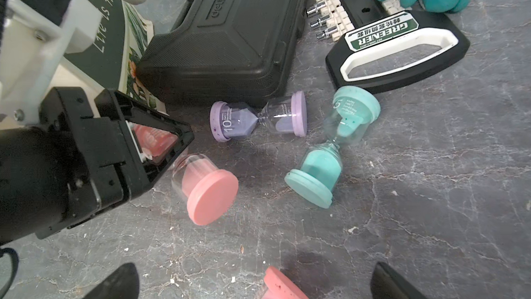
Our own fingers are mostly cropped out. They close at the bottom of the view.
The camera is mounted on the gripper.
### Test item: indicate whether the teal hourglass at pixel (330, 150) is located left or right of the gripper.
Right.

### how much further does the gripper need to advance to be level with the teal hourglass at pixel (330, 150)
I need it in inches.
~5in.

